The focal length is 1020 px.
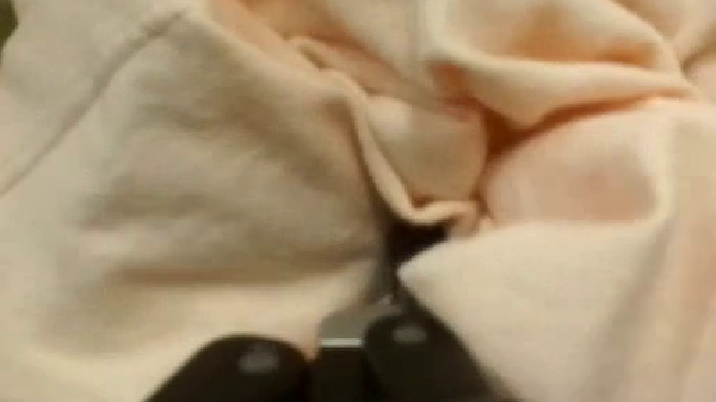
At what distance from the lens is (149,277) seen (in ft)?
0.466

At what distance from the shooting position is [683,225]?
0.431ft

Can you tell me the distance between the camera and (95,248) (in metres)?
0.141

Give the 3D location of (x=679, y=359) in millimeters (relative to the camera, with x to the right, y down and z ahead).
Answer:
(40, 20, 127)

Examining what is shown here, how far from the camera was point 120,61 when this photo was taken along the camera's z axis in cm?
13.8

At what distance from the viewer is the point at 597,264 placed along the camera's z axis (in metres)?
0.127

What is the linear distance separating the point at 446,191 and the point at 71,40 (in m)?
0.057

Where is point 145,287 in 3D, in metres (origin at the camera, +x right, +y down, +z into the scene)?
(-0.030, 0.012, 0.143)

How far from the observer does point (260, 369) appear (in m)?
0.118

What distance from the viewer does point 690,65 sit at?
142 millimetres

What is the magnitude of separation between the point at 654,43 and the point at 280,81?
0.051 meters

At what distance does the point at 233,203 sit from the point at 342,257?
0.018 metres

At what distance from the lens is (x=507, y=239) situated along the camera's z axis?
132 millimetres

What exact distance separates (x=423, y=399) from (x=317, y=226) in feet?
0.139

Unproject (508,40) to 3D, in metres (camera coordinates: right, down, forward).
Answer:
(0.020, -0.022, 0.137)

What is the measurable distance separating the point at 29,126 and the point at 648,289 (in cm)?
9.0

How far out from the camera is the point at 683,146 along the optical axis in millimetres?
134
